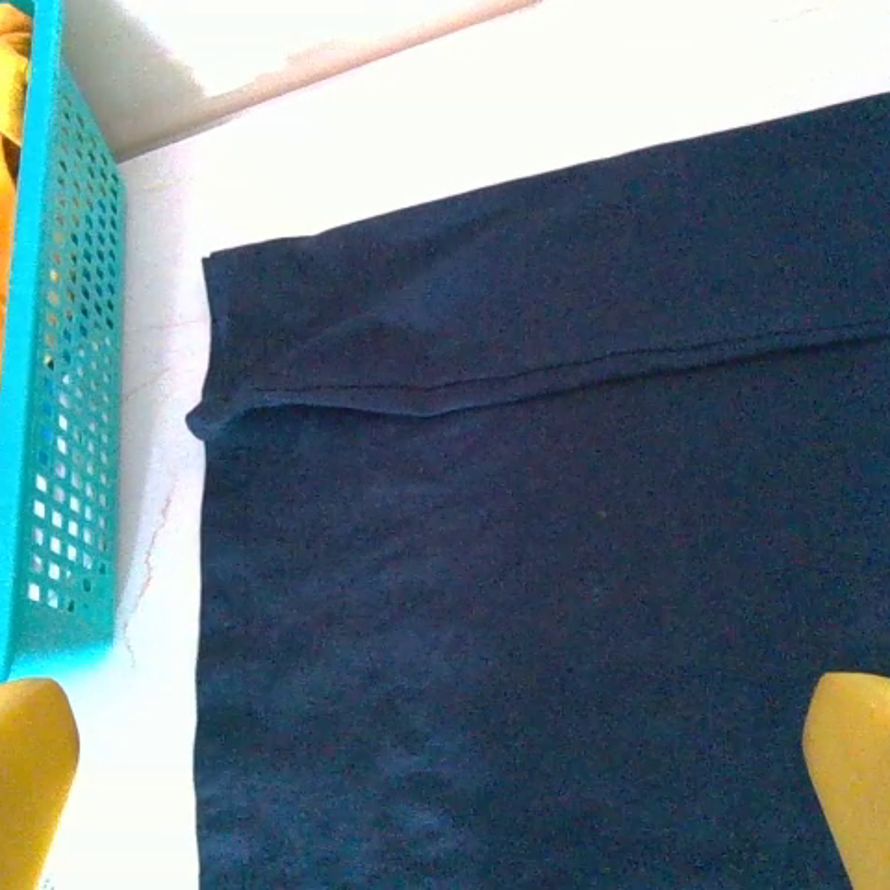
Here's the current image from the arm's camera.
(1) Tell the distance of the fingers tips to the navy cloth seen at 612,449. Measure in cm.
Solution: 22.2 cm in a straight line.
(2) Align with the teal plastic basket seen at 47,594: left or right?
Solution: My answer: left.
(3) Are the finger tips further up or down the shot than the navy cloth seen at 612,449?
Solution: In the shot, the finger tips appear further down.
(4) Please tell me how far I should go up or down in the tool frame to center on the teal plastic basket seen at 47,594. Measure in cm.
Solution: In the gripper's frame, the vertical correction needed to align with the teal plastic basket seen at 47,594 is 9.6 cm down.
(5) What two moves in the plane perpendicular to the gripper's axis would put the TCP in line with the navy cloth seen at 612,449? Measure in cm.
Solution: The sideways and vertical offset from the gripper's axis to the navy cloth seen at 612,449 is 7.4 cm right and 6.0 cm down.
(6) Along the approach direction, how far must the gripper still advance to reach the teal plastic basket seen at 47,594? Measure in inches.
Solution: The teal plastic basket seen at 47,594 is 5.9 in ahead.
